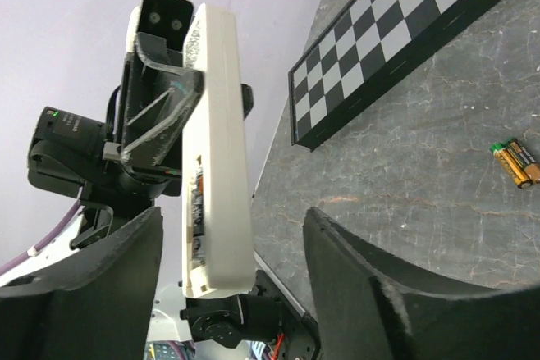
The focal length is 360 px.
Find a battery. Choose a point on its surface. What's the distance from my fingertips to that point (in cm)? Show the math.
Where the fingertips would meet: pixel (233, 213), depth ≈ 15.0 cm
Battery: pixel (522, 180), depth ≈ 26.9 cm
Ahead = object depth - fingertip depth = 26.9 - 15.0 = 11.9 cm
Right of the fingertips ≈ 22.0 cm
Down from the fingertips ≈ -1.1 cm
Straight-line distance = √(ahead² + right² + down²) = √(11.9² + 22.0² + (-1.1)²) = 25.0 cm
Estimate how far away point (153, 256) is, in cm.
12.9
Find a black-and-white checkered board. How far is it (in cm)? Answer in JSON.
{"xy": [401, 2], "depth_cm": 40.3}
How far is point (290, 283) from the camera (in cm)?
52.8
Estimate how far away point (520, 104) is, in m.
0.292
